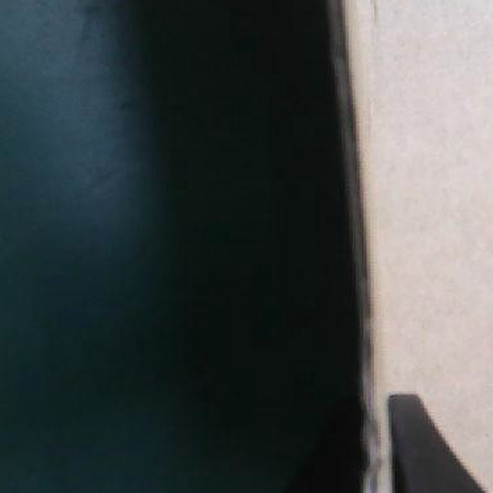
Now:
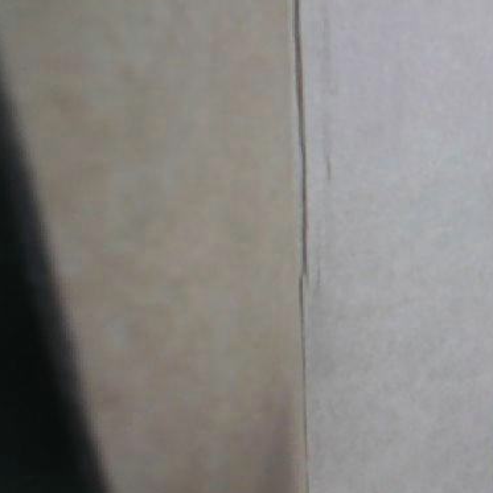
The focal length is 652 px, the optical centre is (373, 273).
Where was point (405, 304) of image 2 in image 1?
[459, 165]
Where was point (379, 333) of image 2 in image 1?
[434, 193]
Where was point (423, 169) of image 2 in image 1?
[471, 22]
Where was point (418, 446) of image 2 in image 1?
[480, 322]
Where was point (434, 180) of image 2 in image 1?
[483, 35]
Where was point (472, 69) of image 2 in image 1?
out of view
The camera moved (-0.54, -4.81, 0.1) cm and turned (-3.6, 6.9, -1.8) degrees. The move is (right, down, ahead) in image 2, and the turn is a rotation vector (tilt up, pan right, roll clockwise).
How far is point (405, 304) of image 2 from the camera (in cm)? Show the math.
Same point in image 1: (459, 165)
Lens distortion: small
Corrected for the turn = (459, 165) rotated by (3.6, -6.9, 1.8) degrees = (385, 125)
Parallax in y = 125 - 304 = -179 px
Pixels from centre = 125 - 273 = -148 px
Depth = (focal length · move down - pixels from centre · move ahead) / parallax = (652 · (-4.81) - (-148) · 0.1) / (-179) = (-3136.12 - (-14.8)) / (-179) = -3121.32 / (-179) = 17.4 cm
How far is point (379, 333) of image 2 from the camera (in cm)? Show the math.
Same point in image 1: (434, 193)
Lens distortion: small
Corrected for the turn = (434, 193) rotated by (3.6, -6.9, 1.8) degrees = (359, 152)
Parallax in y = 152 - 333 = -181 px
Pixels from centre = 152 - 273 = -121 px
Depth = (focal length · move down - pixels from centre · move ahead) / parallax = (652 · (-4.81) - (-121) · 0.1) / (-181) = (-3136.12 - (-12.1)) / (-181) = -3124.02 / (-181) = 17.3 cm
